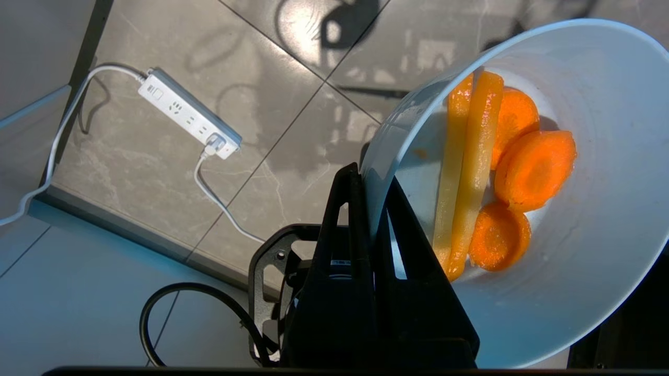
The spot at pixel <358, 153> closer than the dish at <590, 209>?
No
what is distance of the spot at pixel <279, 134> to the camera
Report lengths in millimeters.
733
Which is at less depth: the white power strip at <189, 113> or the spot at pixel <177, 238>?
white power strip at <189, 113>
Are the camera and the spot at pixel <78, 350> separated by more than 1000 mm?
No
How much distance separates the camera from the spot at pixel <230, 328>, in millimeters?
907
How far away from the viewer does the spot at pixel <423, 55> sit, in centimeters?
64
